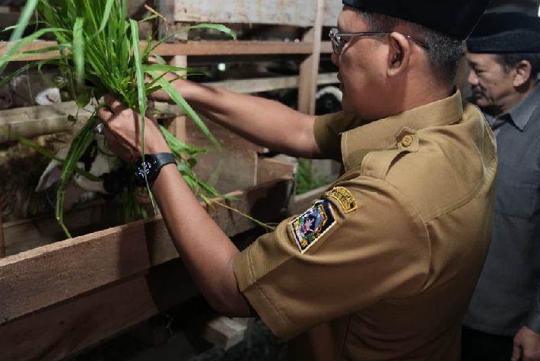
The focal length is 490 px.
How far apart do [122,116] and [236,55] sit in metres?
1.33

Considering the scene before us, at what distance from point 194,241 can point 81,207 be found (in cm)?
101

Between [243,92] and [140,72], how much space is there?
147 centimetres

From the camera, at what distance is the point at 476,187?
52.0 inches

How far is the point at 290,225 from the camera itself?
123 cm

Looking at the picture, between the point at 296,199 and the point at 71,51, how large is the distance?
1.20 meters

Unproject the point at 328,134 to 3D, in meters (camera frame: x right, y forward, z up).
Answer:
(0.24, 1.95, 0.18)

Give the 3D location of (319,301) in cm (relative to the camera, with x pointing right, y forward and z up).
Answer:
(12, 118, -28)

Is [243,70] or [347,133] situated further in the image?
[243,70]

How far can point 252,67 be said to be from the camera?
3.46m

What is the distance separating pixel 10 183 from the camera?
6.76 ft

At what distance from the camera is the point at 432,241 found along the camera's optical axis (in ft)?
3.93

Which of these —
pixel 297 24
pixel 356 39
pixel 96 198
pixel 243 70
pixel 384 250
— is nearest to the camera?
pixel 384 250

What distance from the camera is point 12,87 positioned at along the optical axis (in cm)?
246

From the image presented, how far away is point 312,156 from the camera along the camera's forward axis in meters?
2.04

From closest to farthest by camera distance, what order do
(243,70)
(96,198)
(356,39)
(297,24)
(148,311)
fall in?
(356,39) < (148,311) < (96,198) < (297,24) < (243,70)

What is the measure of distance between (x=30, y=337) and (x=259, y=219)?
87 centimetres

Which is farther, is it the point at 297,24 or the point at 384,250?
the point at 297,24

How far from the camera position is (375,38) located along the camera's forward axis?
4.48 feet

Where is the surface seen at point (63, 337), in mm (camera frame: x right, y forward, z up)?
(-603, 1486, -457)

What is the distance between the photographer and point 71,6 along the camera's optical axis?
4.61 feet

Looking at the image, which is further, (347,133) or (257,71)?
(257,71)

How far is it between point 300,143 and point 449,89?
0.73m
